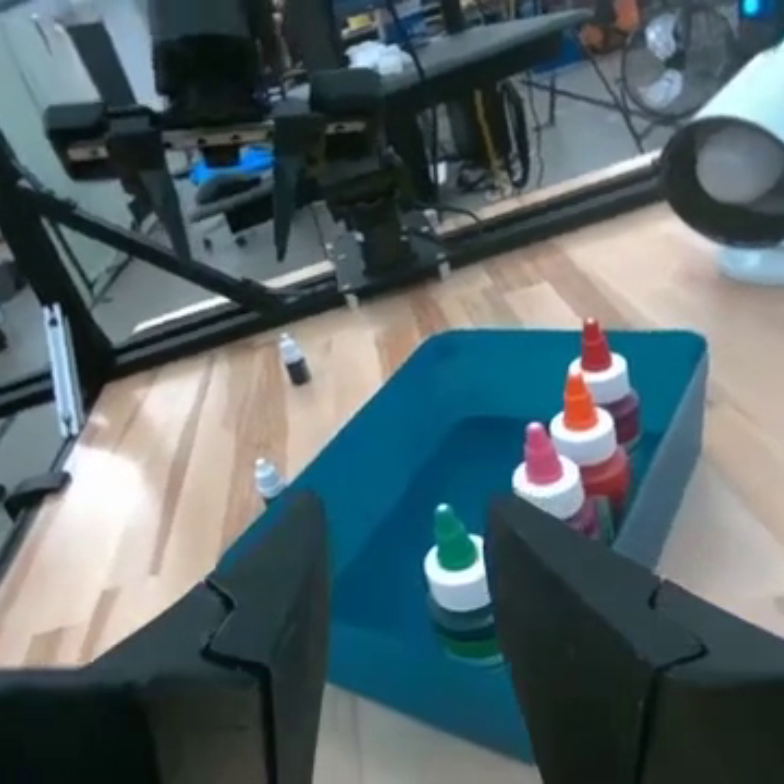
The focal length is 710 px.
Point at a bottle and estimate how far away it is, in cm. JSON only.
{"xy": [582, 427], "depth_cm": 30.8}
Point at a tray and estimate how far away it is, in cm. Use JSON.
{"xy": [427, 447], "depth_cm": 50.4}
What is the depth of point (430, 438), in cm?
50.7
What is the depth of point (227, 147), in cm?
41.4
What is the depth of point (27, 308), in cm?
480.6
